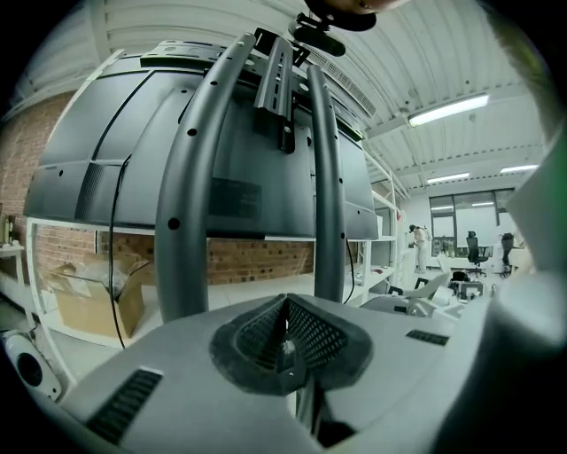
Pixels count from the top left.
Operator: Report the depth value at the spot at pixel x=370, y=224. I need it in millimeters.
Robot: 409 millimeters
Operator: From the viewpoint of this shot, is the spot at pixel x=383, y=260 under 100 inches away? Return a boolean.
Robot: true
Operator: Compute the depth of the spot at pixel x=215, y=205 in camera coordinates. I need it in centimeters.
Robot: 18.2 centimeters
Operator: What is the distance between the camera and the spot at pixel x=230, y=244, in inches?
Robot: 41.8 inches
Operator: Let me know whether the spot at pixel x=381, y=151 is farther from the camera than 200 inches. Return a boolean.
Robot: false
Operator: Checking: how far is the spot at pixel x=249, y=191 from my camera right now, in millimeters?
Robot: 209 millimeters
